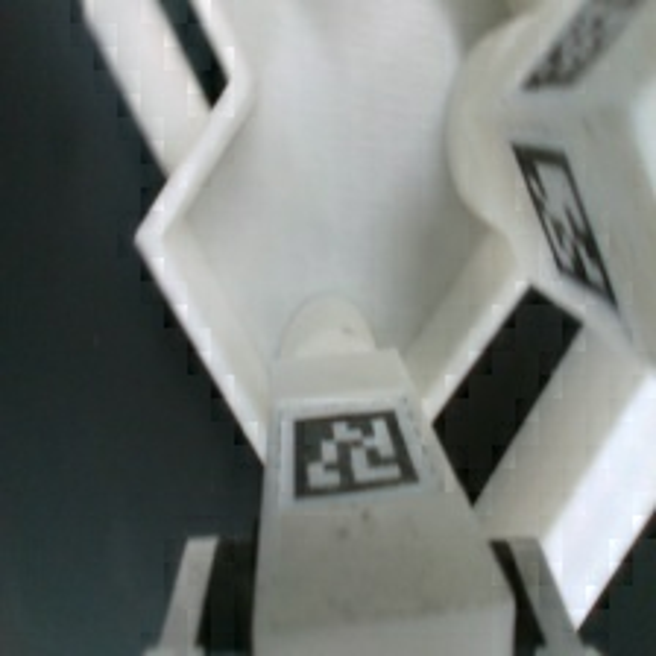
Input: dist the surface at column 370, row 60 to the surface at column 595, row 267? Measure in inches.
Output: 3.0in
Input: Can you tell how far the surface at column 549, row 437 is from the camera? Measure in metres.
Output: 0.141m
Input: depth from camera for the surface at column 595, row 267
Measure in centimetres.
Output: 8.5cm
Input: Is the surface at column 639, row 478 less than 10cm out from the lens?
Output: no
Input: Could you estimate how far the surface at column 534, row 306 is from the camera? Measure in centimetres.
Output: 15.4cm
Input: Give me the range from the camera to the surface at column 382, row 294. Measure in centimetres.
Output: 14.9cm
